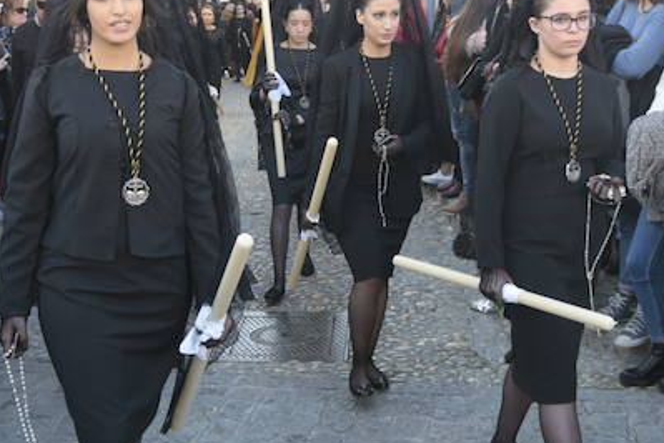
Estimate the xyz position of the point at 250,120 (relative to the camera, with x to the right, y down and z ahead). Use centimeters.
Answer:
(-119, -147, 1514)

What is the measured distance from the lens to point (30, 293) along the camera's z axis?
298 cm

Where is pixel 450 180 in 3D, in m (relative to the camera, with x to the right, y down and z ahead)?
(1.02, -0.36, 9.06)

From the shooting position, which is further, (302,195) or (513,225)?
(302,195)

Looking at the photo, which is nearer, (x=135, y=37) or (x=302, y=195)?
(x=135, y=37)

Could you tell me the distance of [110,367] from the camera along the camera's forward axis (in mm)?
2899

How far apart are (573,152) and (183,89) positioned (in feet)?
4.59

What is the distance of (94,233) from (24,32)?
3.64 m

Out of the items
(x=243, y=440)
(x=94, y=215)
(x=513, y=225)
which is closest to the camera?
(x=94, y=215)

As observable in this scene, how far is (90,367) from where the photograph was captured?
2.88 meters

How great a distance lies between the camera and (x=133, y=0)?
287cm

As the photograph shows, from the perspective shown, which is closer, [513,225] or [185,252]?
[185,252]

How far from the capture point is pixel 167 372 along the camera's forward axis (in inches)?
122

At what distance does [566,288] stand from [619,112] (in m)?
0.65

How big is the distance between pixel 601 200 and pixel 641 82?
2.39 meters

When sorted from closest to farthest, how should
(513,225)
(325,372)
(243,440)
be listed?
(513,225) < (243,440) < (325,372)

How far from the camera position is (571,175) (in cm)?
358

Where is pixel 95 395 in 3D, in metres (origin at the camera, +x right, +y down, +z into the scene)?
(-0.65, 0.47, 2.89)

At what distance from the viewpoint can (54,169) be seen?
115 inches

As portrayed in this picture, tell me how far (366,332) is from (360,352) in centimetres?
11

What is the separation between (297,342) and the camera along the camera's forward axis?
18.7 feet

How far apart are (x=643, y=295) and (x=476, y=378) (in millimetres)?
888

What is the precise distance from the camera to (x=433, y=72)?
4.85m
